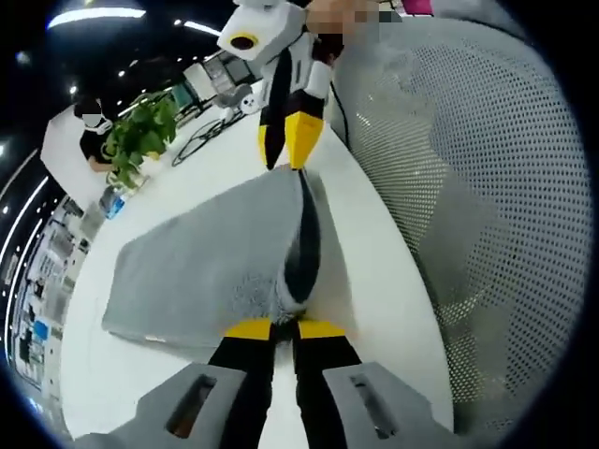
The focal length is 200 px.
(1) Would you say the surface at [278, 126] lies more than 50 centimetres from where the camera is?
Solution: No.
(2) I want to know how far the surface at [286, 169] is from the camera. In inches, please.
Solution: 8.3 inches.
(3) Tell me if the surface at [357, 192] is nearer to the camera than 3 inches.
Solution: No.
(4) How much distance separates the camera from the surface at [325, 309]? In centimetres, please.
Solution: 12.7 centimetres.
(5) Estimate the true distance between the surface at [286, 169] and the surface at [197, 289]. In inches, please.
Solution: 6.0 inches.
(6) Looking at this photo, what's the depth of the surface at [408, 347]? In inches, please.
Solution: 3.5 inches.
